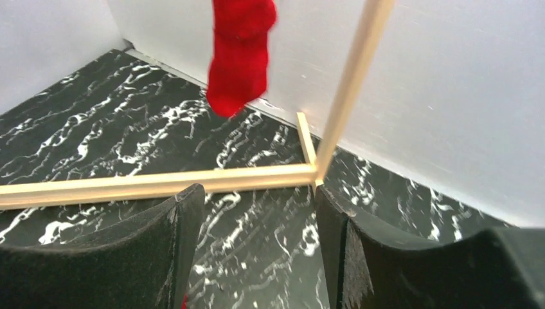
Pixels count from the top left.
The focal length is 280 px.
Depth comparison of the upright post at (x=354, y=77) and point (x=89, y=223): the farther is point (x=89, y=223).
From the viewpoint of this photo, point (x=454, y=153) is 412 mm away.
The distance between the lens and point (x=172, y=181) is 382 mm.
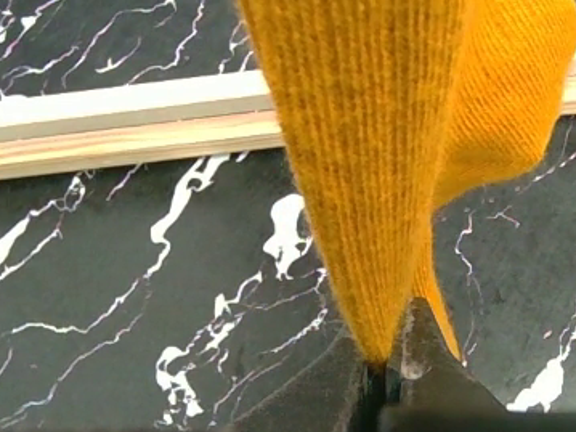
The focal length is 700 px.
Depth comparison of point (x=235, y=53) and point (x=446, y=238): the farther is point (x=235, y=53).
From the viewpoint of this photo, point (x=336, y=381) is 96 mm away.
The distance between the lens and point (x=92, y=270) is 325 mm.
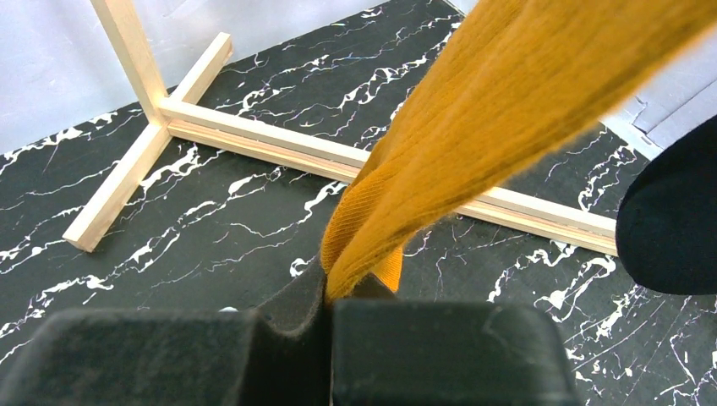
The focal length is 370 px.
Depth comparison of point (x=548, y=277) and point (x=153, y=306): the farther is point (x=548, y=277).
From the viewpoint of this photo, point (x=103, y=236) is 308 mm away.
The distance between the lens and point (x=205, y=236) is 322 mm.
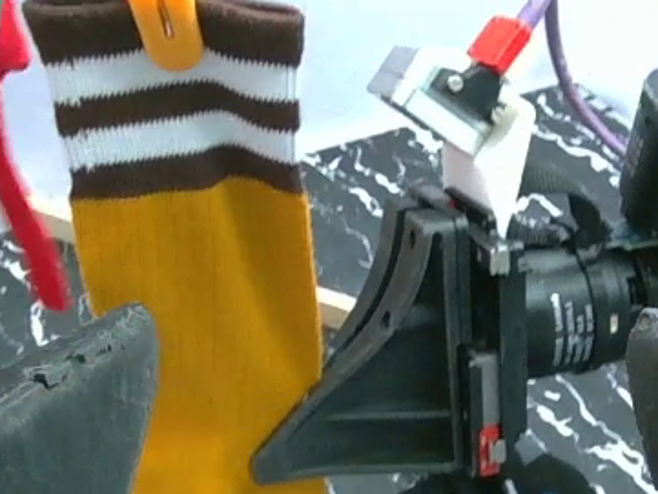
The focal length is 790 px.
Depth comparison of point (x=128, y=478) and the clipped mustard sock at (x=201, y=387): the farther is the clipped mustard sock at (x=201, y=387).
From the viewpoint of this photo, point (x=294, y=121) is 222 mm away.
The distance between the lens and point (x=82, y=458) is 118 mm.
